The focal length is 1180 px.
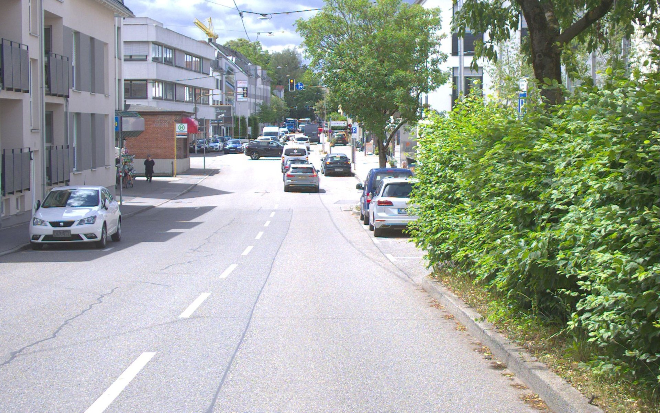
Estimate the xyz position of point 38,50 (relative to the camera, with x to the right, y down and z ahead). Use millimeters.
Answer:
(-8565, -4454, 34843)

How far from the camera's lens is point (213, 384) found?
8.86m

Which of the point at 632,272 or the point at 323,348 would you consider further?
the point at 323,348

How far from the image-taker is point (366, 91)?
1669 inches

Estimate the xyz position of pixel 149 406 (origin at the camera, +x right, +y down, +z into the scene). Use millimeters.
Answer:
(-1193, 1359, 7886)

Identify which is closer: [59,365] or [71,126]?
[59,365]

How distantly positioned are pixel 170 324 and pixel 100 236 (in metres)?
14.4

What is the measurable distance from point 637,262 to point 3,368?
5.30 meters

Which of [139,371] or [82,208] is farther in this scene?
[82,208]

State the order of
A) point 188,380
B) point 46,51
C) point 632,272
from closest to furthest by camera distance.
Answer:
1. point 632,272
2. point 188,380
3. point 46,51

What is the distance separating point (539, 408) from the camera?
794 centimetres

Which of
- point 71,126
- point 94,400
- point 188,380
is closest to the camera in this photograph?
point 94,400

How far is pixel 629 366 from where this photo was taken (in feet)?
25.8

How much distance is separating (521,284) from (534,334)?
1.14 m

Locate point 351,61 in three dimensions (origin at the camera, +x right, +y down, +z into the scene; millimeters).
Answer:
(890, -5140, 43386)

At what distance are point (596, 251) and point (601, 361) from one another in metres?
0.88

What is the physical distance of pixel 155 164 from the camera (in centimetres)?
6923

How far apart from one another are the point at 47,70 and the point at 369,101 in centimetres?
1195

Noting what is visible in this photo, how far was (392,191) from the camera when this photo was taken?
31475 millimetres

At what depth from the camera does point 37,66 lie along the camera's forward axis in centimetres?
3500

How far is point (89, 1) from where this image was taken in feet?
140

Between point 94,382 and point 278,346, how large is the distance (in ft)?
7.94

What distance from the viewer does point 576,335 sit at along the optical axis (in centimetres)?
881
